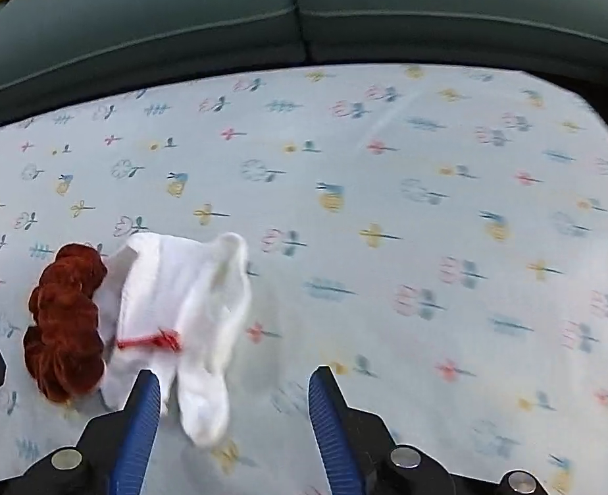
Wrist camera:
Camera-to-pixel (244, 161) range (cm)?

25.3

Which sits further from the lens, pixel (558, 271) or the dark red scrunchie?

pixel (558, 271)

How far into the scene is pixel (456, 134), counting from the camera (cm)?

25.0

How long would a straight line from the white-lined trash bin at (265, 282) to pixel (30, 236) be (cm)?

not in frame

